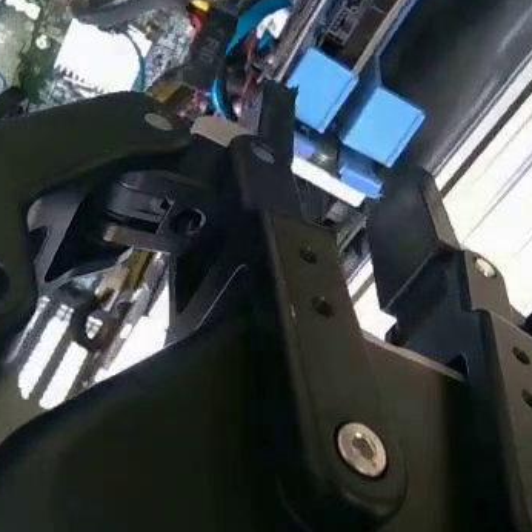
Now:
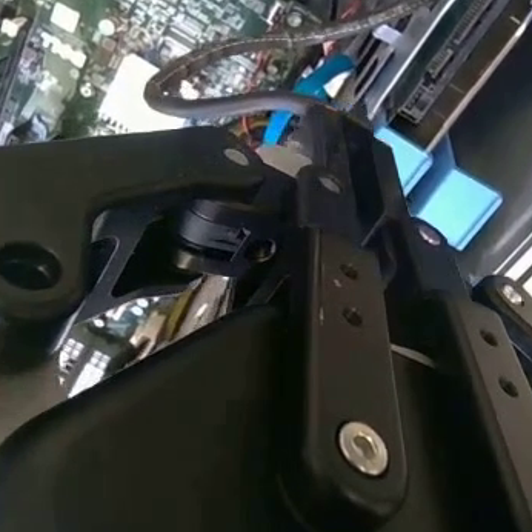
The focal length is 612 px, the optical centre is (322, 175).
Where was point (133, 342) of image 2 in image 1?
[96, 293]
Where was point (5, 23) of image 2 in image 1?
out of view
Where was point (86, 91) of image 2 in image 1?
[42, 43]
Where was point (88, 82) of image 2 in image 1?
[43, 34]
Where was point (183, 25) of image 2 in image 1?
out of view
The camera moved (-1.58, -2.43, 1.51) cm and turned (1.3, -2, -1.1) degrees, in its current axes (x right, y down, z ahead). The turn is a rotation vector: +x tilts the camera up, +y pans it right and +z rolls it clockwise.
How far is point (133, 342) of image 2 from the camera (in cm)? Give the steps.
In image 1: (96, 293)
Lens distortion: small
With the camera's turn undone = (96, 293) rotated by (-1.3, 2, 1.1) degrees = (117, 302)
Parallax in y = 302 - 342 = -40 px
Pixels from centre = 302 - 175 = 127 px
Depth = (focal length × move down - pixels from centre × move ahead) / parallax = (612 × (-2.43) - 127 × 1.51) / (-40) = (-1487.16 - 191.77) / (-40) = -1678.93 / (-40) = 42.0 cm
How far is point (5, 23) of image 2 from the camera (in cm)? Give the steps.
In image 1: out of view, so can't triangulate
Depth ≈ 31.6 cm
